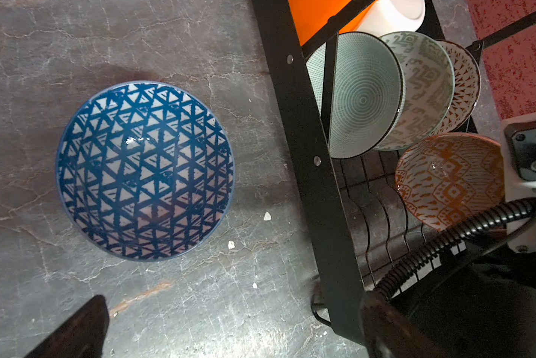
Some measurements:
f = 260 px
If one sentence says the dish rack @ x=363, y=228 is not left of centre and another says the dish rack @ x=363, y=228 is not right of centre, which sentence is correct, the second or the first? the first
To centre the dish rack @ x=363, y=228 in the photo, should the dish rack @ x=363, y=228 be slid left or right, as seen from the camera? left
